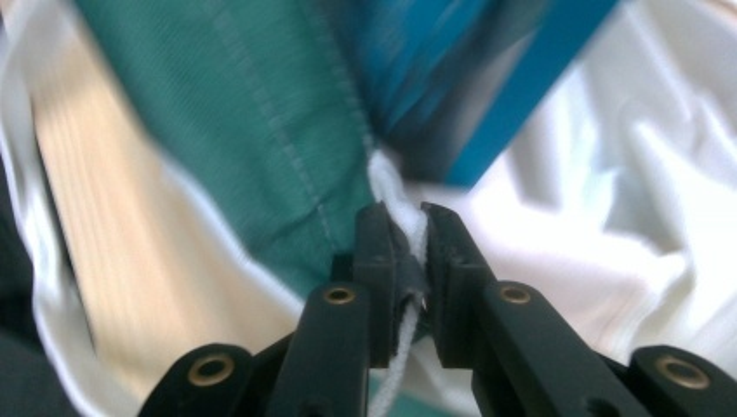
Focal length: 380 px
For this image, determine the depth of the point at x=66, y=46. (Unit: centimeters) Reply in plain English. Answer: The depth is 20.6 cm.
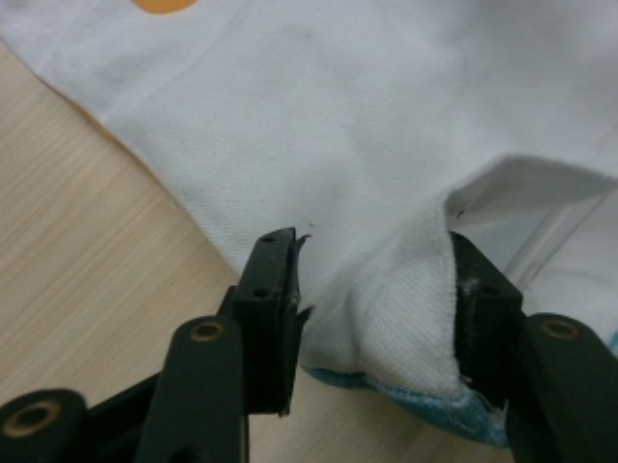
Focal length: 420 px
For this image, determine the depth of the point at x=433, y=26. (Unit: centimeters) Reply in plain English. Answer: The depth is 18.2 cm.
